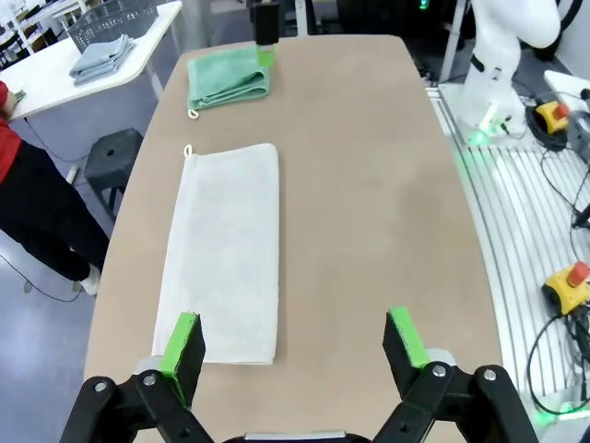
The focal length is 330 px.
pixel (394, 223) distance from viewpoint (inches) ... 19.2
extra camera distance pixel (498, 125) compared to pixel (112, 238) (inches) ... 7.0
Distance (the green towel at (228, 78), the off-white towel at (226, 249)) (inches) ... 15.9
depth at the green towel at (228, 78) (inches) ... 26.5
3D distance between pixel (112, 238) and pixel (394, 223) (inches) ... 18.3
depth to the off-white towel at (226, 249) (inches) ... 19.2
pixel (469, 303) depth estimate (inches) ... 16.3
